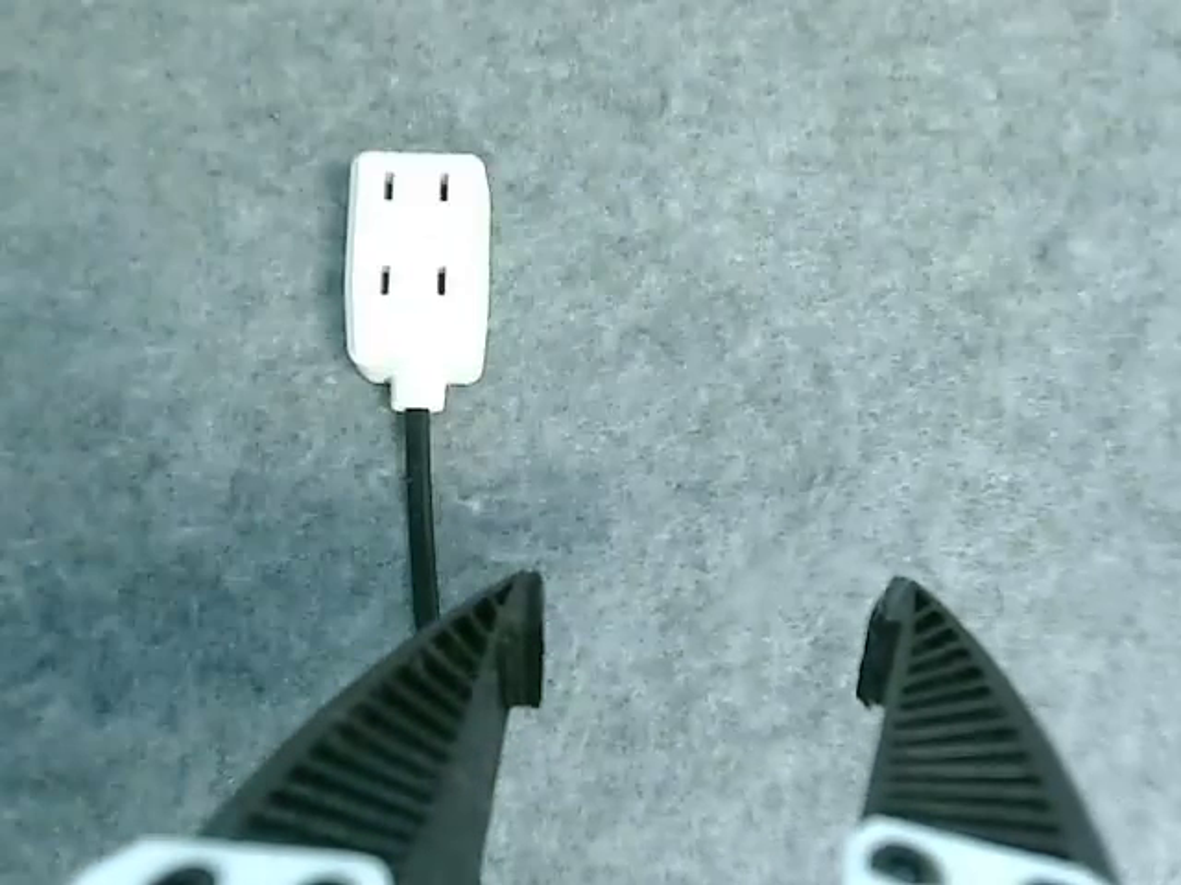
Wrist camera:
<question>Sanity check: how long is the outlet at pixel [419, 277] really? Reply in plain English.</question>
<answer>It measures roughly 5.5 cm.</answer>
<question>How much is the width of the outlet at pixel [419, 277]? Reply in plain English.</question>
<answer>3.0 cm wide.</answer>
